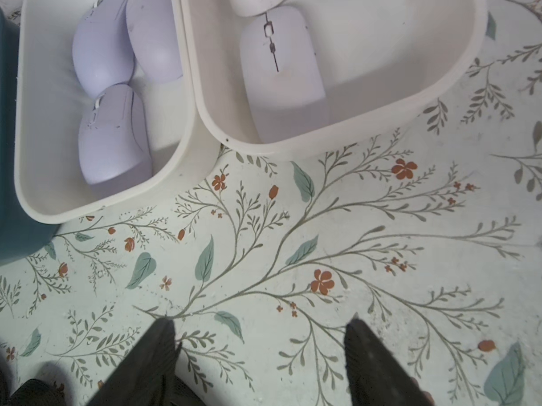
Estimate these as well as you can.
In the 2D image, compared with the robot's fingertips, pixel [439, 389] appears lower.
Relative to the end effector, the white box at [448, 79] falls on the right.
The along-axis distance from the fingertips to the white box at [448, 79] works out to 8.6cm.
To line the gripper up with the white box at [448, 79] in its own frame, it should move 9.1cm to the right and 5.9cm up.
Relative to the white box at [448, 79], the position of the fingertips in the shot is lower.
